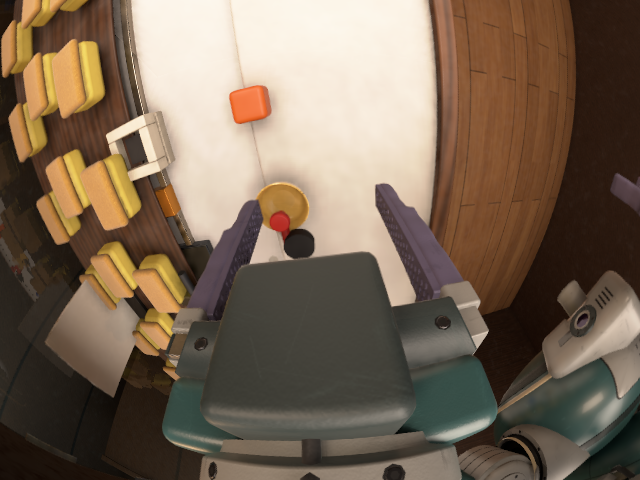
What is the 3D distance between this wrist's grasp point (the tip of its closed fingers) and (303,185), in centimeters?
24.9

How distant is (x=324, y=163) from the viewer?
0.383m

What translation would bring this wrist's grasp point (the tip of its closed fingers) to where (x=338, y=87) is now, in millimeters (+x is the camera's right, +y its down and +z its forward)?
(29, -202, 145)

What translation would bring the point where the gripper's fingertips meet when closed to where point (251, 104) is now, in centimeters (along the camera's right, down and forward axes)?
(-9.0, -15.5, 11.3)

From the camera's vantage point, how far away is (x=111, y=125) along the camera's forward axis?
285 mm

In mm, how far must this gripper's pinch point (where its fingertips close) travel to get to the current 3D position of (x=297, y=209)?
256

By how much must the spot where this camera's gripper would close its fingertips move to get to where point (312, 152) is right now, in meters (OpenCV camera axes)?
(-0.010, -0.114, 0.205)

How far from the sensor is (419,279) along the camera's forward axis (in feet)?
0.298

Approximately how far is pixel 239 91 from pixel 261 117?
0.161 ft

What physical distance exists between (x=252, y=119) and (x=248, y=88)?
0.147 feet

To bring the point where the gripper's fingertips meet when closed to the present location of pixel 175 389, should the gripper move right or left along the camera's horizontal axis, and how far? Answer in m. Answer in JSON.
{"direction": "left", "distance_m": 0.036}

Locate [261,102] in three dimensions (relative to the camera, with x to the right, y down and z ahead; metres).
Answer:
(-0.078, -0.183, 0.280)

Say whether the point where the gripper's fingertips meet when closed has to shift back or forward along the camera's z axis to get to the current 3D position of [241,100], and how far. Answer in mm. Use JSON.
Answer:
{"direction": "forward", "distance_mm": 109}

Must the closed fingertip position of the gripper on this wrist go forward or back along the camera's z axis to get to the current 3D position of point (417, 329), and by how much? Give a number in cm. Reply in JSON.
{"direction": "back", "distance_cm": 11.1}

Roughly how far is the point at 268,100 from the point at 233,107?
5.3 centimetres

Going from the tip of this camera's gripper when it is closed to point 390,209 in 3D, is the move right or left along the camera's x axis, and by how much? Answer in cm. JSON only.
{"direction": "right", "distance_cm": 4.1}

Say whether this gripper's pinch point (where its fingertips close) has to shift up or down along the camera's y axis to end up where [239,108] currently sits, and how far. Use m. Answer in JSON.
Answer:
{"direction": "up", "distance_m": 0.151}

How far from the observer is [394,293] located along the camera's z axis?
0.570 m

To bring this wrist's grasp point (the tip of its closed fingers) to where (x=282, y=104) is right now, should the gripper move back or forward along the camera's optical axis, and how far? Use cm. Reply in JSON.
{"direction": "forward", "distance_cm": 15.8}

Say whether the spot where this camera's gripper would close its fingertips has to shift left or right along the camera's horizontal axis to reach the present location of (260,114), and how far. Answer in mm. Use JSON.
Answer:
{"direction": "left", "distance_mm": 78}
